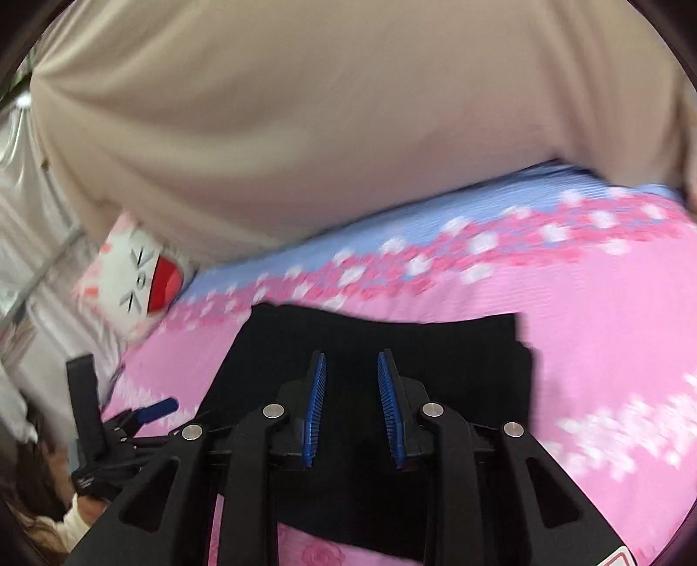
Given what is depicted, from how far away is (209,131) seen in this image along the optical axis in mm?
312

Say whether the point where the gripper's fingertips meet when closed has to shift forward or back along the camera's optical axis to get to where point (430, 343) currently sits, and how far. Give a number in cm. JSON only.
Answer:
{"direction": "forward", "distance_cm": 10.1}

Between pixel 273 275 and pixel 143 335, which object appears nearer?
pixel 273 275

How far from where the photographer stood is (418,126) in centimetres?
27.2

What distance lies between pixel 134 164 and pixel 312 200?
1.332ft

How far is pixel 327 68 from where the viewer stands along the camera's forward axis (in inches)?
8.92

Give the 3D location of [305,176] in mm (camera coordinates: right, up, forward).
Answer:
(-64, 168, 362)

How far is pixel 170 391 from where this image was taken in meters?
0.36

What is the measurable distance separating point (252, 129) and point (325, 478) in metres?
0.41

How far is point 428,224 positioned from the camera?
14.85 inches

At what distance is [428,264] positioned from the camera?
32.1 cm

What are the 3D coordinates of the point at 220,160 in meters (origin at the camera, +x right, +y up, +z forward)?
(-0.199, 0.205, 0.344)

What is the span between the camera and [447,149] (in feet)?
0.98

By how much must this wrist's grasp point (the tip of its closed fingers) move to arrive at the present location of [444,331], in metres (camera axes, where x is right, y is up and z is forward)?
(0.085, 0.002, 0.105)

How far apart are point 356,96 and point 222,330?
1.353 feet

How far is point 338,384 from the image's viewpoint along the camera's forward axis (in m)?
0.24

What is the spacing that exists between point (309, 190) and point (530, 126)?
33.4 centimetres

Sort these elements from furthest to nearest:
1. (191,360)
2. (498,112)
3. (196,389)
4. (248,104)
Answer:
(191,360), (196,389), (248,104), (498,112)

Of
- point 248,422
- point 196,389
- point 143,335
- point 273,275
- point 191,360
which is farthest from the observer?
point 143,335

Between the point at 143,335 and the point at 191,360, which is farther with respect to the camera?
the point at 143,335

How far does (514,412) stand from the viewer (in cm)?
15.4

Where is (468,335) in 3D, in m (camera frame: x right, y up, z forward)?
(0.104, -0.037, 0.220)

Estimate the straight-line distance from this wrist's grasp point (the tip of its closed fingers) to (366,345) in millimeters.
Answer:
131

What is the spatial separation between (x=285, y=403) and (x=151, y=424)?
422mm

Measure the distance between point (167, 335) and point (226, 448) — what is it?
2.062ft

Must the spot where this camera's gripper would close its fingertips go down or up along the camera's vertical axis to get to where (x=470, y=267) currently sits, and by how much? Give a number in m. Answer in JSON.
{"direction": "up", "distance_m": 0.065}

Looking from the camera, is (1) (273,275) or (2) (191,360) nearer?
(2) (191,360)
